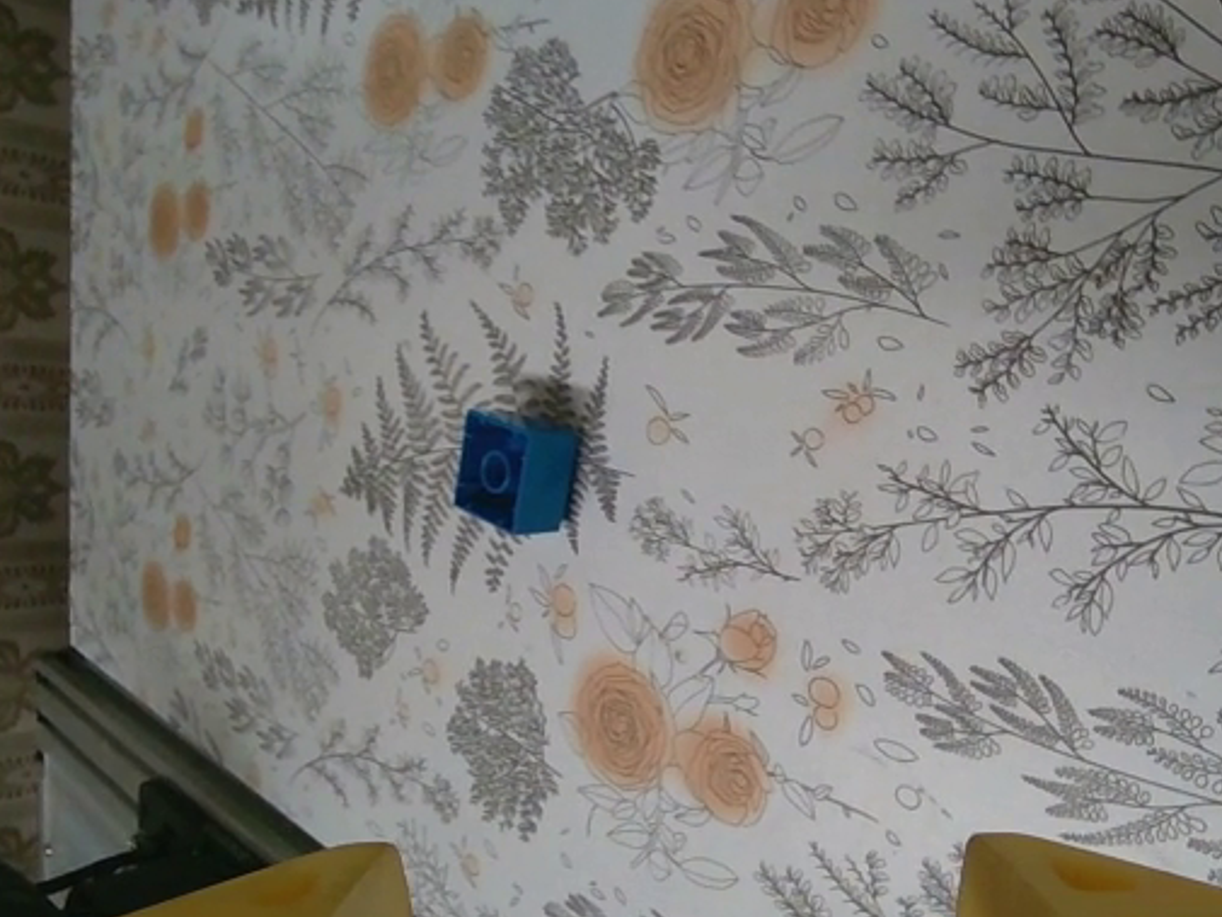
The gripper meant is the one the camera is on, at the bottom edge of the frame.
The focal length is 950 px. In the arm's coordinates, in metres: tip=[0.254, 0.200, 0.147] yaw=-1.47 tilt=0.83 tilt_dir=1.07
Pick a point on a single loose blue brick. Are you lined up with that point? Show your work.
Single loose blue brick: at (519, 473)
Where the gripper would land if it went straight down: (1114, 683)
Gap right in the picture ≈ -0.164 m
Gap up in the picture ≈ 0.050 m
Picture right, in the arm's axes = (cos(yaw), sin(yaw)) = (cos(-1.47), sin(-1.47)) = (0.101, -0.995)
Picture up, in the arm's axes = (-sin(yaw), cos(yaw)) = (0.995, 0.101)
Move = gap right × picture right + gap up × picture up = -0.164 × (0.101, -0.995) + 0.050 × (0.995, 0.101) = (0.033, 0.168) m
Target = tip + move = (0.254, 0.200) + (0.033, 0.168) = (0.287, 0.368) m
Distance to move = √(0.033² + 0.168²) = 0.171 m
Lined up (within 0.02 m)? 0.171 ≥ 0.02, so no
